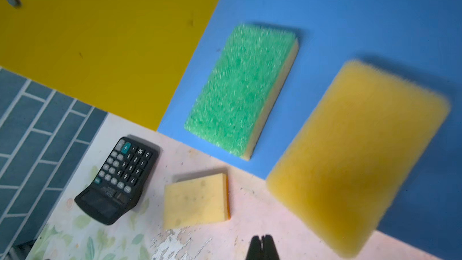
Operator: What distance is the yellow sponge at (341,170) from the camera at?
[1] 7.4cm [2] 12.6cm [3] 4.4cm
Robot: 2
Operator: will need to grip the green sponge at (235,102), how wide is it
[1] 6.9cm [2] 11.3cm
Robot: 1
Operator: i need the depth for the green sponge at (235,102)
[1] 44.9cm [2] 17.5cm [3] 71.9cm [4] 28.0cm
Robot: 2
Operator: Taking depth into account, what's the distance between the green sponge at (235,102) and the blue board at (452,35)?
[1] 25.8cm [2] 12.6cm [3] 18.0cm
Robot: 3
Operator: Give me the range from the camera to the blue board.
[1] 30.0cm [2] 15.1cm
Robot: 2
